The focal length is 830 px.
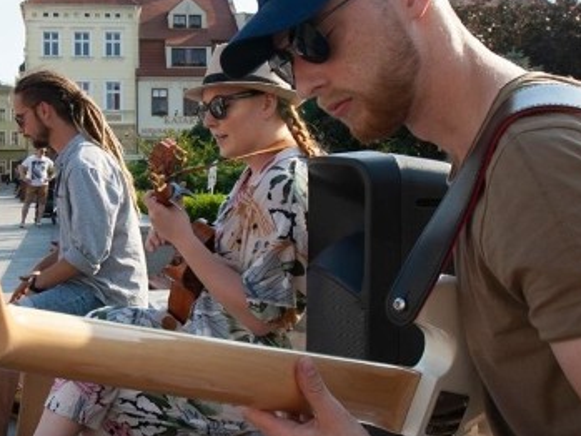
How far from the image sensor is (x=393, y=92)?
1.56 metres

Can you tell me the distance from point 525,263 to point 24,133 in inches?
122

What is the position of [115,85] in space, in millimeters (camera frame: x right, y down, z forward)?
(-11157, -8494, 52263)

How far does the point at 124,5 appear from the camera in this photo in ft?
170

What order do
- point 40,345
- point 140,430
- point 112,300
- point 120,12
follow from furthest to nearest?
point 120,12 > point 112,300 > point 140,430 > point 40,345

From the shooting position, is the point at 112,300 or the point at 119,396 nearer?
the point at 119,396

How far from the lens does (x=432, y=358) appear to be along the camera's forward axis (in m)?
1.47

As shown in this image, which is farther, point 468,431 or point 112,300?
point 112,300

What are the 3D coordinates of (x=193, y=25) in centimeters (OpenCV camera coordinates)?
(-634, -1259, 5423)

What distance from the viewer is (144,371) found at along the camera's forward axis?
1398 millimetres

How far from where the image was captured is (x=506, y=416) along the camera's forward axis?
1.36 meters

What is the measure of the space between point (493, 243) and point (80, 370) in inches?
26.8

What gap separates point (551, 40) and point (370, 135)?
23356 millimetres

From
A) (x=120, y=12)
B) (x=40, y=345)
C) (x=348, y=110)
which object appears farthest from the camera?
(x=120, y=12)

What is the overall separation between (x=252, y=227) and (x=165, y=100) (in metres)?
50.9

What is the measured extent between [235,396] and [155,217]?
144 cm

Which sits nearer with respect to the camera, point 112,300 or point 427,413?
point 427,413

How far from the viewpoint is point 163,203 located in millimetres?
2824

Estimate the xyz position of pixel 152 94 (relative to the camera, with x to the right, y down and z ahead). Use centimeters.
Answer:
(-877, -789, 5226)

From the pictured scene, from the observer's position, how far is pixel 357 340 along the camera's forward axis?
80.0 inches

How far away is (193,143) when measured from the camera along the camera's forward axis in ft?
68.6

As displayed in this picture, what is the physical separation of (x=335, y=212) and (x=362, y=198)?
170 millimetres

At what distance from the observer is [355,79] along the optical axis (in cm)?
155
